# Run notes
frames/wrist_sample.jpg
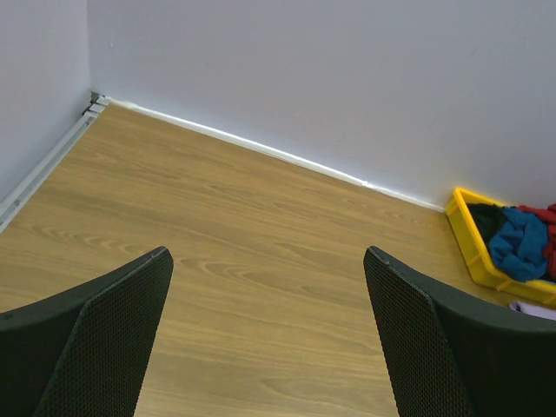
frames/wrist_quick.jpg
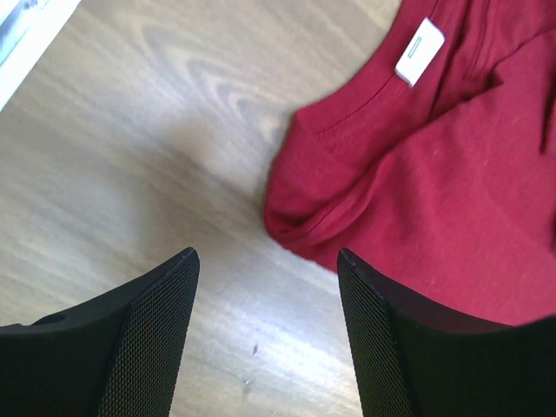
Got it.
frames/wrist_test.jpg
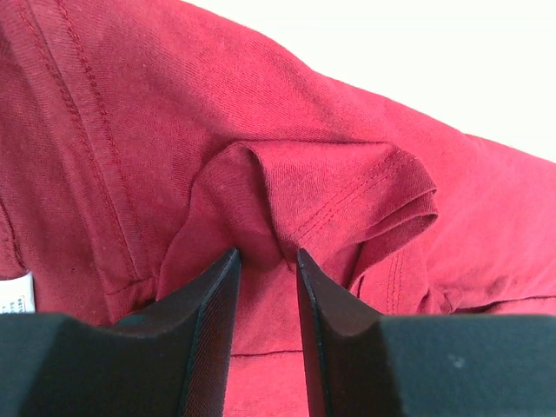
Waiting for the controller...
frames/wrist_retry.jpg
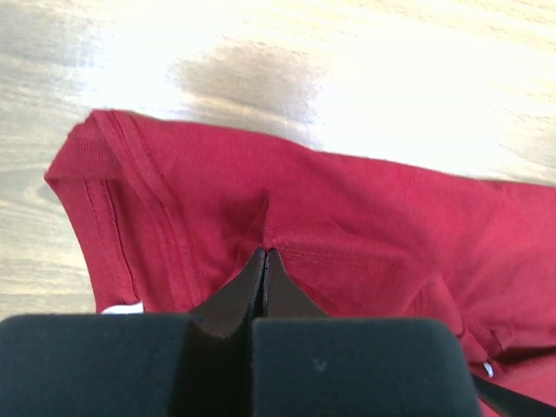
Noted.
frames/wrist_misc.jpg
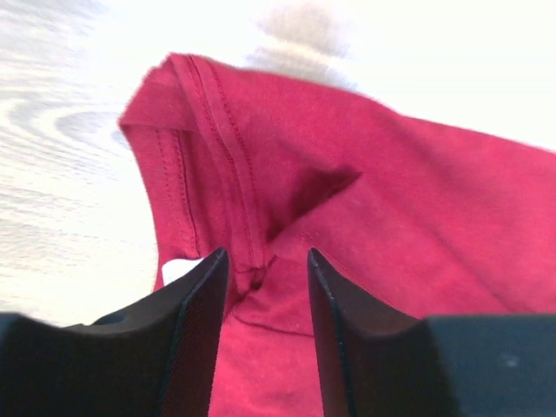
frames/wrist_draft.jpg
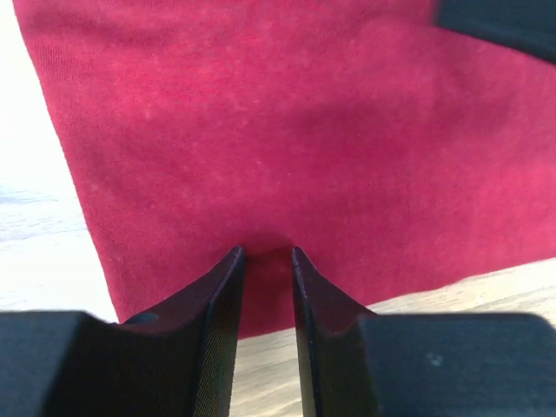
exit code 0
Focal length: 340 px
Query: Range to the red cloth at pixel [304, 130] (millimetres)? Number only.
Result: 142
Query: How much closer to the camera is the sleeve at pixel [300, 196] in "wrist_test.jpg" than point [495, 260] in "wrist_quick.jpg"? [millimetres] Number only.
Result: 70
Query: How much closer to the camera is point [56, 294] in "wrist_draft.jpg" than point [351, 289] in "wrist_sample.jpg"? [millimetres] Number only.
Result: 419
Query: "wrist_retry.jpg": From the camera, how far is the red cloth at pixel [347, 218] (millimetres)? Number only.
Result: 189
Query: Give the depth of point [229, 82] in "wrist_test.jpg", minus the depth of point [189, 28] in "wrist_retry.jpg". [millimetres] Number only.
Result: -43
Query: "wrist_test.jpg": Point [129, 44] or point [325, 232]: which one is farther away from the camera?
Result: point [325, 232]
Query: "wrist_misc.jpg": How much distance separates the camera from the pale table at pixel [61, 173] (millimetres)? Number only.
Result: 171
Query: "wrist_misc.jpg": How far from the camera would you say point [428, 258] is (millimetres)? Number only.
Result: 179
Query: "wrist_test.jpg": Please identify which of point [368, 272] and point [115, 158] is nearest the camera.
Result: point [115, 158]
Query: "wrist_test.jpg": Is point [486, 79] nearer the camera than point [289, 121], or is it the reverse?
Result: point [289, 121]
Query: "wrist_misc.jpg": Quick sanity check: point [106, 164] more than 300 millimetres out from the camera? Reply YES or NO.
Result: NO
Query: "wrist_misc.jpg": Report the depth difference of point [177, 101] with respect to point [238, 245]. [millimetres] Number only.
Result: -30
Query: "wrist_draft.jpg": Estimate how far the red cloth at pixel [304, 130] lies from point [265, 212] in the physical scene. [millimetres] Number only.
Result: 38
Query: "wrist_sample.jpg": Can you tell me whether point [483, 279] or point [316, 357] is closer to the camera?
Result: point [316, 357]
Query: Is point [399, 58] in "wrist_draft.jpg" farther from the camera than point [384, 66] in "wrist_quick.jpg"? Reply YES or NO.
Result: NO
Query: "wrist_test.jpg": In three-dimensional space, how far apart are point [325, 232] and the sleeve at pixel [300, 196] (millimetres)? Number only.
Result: 23
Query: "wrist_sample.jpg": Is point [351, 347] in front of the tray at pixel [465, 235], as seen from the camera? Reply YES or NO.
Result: YES
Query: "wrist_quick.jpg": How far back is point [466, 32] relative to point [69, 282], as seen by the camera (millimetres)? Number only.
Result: 27
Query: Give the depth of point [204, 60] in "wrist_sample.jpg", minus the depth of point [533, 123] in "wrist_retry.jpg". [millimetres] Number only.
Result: 432
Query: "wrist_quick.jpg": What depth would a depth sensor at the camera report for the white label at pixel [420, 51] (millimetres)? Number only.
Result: 178
